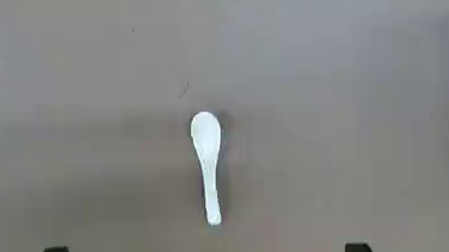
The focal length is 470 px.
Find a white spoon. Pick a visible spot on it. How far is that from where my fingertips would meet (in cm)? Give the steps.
Where the fingertips would meet: pixel (212, 247), depth ≈ 15.6 cm
White spoon: pixel (205, 127), depth ≈ 57.2 cm
Ahead = object depth - fingertip depth = 57.2 - 15.6 = 41.6 cm
Right of the fingertips ≈ -3.1 cm
Down from the fingertips ≈ -0.2 cm
Distance = sqrt(ahead^2 + right^2 + down^2) = sqrt(41.6^2 + (-3.1)^2 + (-0.2)^2) = 41.7 cm
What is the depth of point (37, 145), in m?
0.594
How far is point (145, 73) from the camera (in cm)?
58.7
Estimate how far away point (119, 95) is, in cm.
58.9
